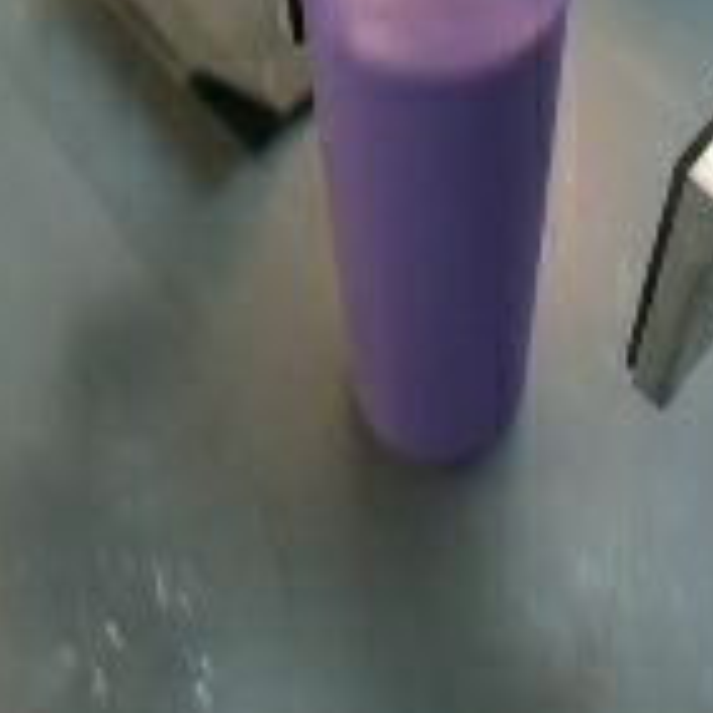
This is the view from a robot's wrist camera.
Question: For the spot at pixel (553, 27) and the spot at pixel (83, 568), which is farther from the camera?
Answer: The spot at pixel (83, 568)

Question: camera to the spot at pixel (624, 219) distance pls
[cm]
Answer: Approx. 23.6 centimeters

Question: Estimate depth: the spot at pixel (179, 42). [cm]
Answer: Approx. 23.5 centimeters

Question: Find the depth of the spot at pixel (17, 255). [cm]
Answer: Approx. 25.1 centimeters

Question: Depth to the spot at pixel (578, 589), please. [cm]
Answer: Approx. 19.0 centimeters

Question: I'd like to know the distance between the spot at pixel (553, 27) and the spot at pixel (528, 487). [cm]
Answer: Approx. 9.8 centimeters

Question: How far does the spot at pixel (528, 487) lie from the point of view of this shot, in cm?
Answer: Approx. 20.2 centimeters

